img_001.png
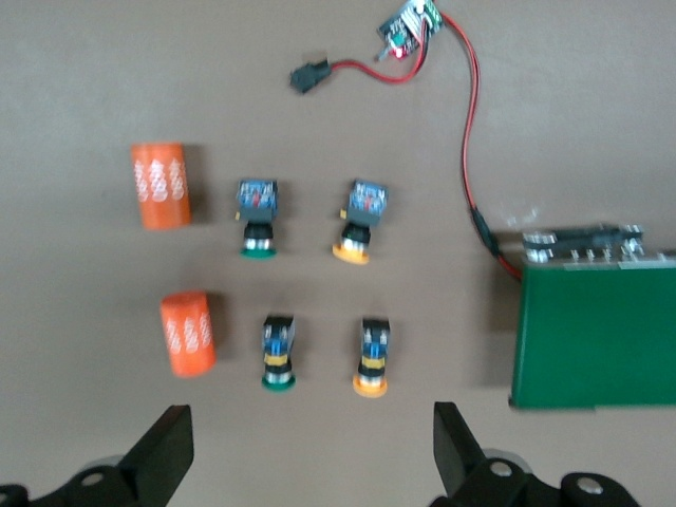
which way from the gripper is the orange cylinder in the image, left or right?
left
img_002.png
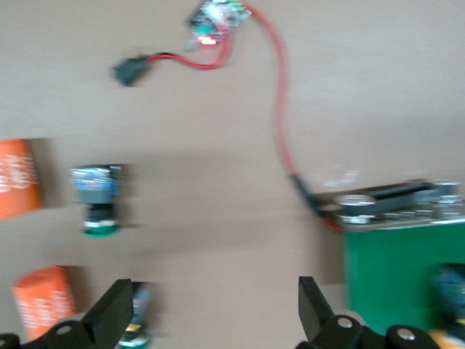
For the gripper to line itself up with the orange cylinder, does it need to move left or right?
left
